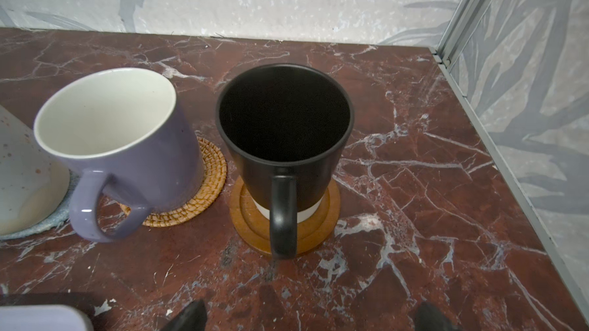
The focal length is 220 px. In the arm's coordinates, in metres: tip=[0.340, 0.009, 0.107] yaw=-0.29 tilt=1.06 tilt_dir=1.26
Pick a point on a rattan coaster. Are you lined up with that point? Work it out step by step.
Rattan coaster: pixel (208, 177)
Spot straight below the gripper: (298, 327)
Gap right in the image ≈ -0.098 m
Gap up in the image ≈ 0.129 m
Image right, in the arm's axes = (cos(yaw), sin(yaw)) = (cos(-0.29), sin(-0.29)) = (0.958, -0.286)
Image up, in the arm's axes = (-sin(yaw), cos(yaw)) = (0.286, 0.958)
Move = gap right × image right + gap up × image up = -0.098 × (0.958, -0.286) + 0.129 × (0.286, 0.958) = (-0.057, 0.152) m
Target = tip + move = (0.340, 0.009) + (-0.057, 0.152) = (0.283, 0.161) m
Length of the move = √((-0.057)² + 0.152²) = 0.162 m
Lined up (within 0.02 m)? 0.162 ≥ 0.02, so no
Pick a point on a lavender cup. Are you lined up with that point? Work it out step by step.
Lavender cup: pixel (129, 149)
Spot straight below the gripper: (298, 327)
Gap right in the image ≈ -0.111 m
Gap up in the image ≈ 0.087 m
Image right, in the arm's axes = (cos(yaw), sin(yaw)) = (cos(-0.29), sin(-0.29)) = (0.958, -0.286)
Image up, in the arm's axes = (-sin(yaw), cos(yaw)) = (0.286, 0.958)
Move = gap right × image right + gap up × image up = -0.111 × (0.958, -0.286) + 0.087 × (0.286, 0.958) = (-0.081, 0.115) m
Target = tip + move = (0.340, 0.009) + (-0.081, 0.115) = (0.259, 0.124) m
Length of the move = √((-0.081)² + 0.115²) = 0.141 m
Lined up (within 0.02 m)? 0.141 ≥ 0.02, so no
